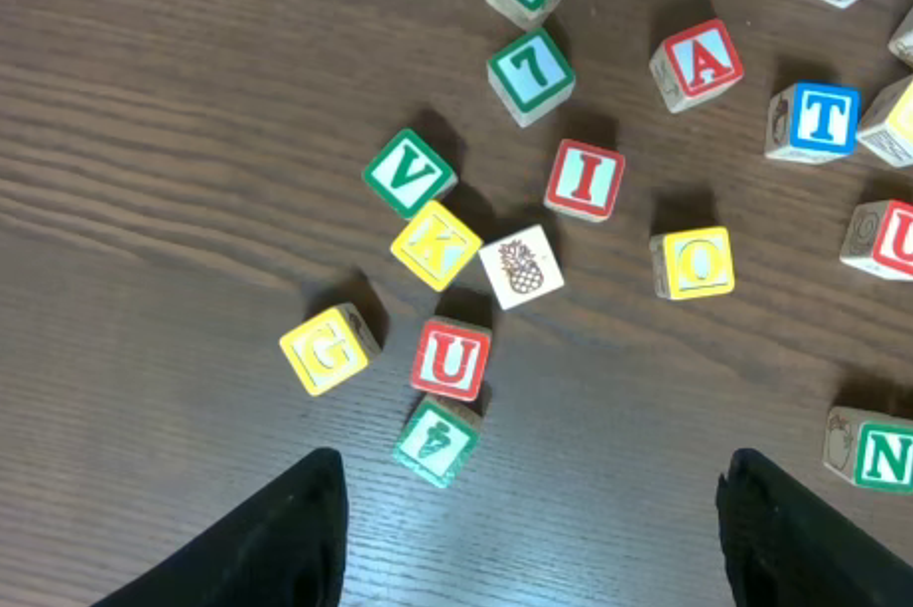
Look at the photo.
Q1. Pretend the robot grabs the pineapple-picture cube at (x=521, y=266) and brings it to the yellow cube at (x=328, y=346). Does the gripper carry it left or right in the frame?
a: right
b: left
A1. b: left

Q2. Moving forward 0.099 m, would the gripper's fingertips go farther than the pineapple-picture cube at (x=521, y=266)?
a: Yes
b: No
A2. b: No

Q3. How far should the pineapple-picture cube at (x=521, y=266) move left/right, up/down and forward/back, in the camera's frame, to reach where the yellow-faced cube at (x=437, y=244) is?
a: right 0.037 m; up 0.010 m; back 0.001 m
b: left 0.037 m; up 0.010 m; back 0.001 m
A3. b: left 0.037 m; up 0.010 m; back 0.001 m

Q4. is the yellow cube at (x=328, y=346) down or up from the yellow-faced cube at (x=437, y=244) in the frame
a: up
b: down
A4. b: down

